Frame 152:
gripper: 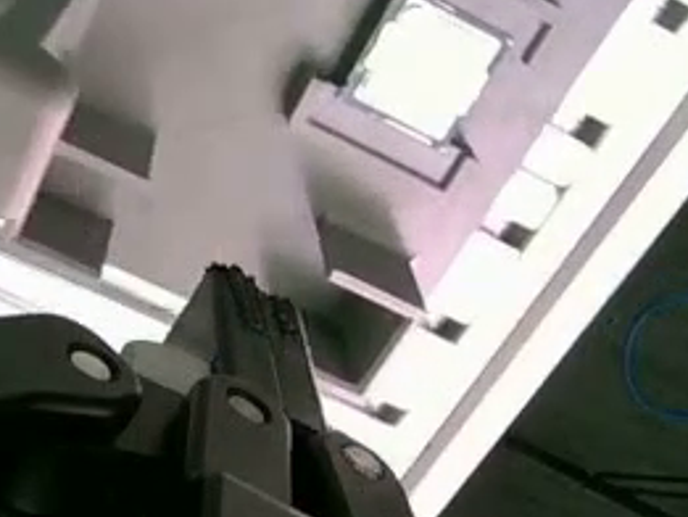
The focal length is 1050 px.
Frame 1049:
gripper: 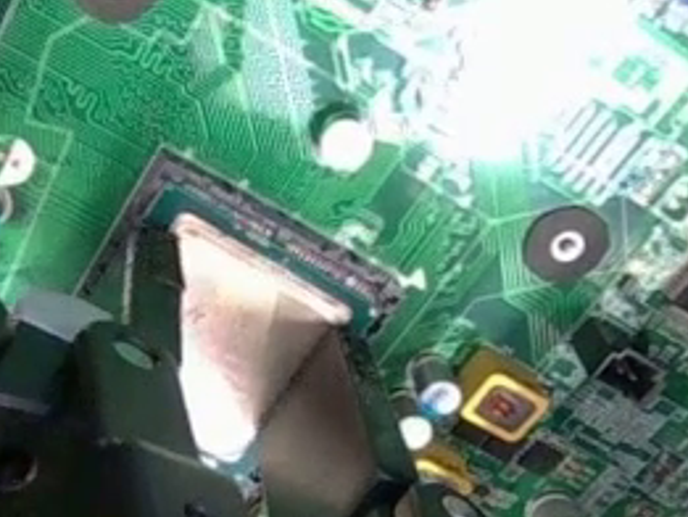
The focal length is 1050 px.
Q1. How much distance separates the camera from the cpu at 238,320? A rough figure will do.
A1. Approx. 154mm.

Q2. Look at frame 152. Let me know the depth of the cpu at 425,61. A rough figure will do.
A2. Approx. 321mm.

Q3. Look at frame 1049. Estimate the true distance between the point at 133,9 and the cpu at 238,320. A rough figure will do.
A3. Approx. 46mm.

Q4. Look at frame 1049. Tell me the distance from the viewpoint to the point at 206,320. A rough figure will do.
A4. Approx. 153mm.

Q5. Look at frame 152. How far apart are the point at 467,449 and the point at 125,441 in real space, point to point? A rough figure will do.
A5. Approx. 304mm.

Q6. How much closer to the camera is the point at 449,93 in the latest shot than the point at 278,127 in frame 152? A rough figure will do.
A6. 186mm.

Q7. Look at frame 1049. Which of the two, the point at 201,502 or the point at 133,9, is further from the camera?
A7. The point at 133,9.

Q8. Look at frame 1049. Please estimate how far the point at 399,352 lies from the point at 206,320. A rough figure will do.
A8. Approx. 32mm.

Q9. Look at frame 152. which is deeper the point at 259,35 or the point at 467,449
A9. The point at 467,449.

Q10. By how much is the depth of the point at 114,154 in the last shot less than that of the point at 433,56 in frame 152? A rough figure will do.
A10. 173mm.

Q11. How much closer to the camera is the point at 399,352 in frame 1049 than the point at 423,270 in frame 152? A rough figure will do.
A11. 196mm.

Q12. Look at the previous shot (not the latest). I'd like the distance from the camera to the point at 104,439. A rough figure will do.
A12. Approx. 109mm.

